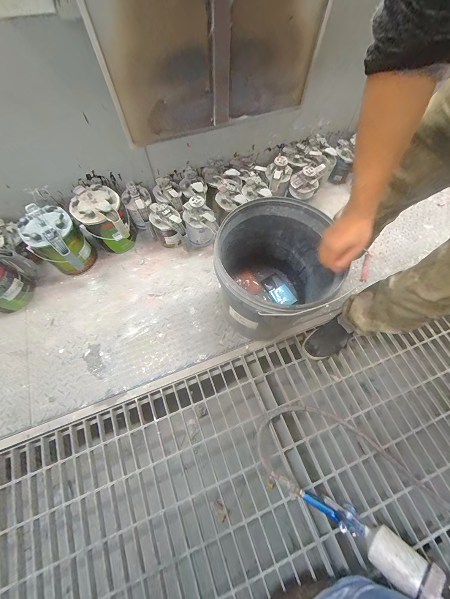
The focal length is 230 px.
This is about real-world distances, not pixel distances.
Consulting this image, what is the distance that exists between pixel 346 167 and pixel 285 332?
2.883 ft

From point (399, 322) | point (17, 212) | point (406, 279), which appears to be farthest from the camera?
point (17, 212)

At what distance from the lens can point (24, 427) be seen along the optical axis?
0.708 meters

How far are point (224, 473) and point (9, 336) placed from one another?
91.3 centimetres

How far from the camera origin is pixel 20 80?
1.875 ft

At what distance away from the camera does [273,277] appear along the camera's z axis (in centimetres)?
86.6

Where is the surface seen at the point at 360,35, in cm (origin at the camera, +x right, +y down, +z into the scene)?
(44.4, -86.3, 75.4)

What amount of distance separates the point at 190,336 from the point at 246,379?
33.1cm

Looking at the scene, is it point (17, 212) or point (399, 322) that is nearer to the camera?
point (399, 322)

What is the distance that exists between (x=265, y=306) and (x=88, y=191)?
0.766 m

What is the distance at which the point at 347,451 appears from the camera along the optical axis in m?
0.907

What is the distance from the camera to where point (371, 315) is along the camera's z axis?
0.681m

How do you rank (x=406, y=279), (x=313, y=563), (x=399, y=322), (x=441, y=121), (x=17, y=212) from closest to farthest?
1. (x=441, y=121)
2. (x=406, y=279)
3. (x=399, y=322)
4. (x=313, y=563)
5. (x=17, y=212)

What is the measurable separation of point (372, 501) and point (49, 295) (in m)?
1.421

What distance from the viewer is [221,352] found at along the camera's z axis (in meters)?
0.822

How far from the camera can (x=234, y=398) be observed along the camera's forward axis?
3.081 feet

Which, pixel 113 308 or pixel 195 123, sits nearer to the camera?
pixel 195 123

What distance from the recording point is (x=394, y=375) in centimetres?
102.3

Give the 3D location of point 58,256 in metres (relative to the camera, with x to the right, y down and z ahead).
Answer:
(-0.579, -0.150, 0.802)

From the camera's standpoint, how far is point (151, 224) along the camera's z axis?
90.4cm

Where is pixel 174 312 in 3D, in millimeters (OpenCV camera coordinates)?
(-194, 50, 880)

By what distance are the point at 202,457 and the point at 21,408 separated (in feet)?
2.118

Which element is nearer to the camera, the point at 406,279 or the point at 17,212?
the point at 406,279
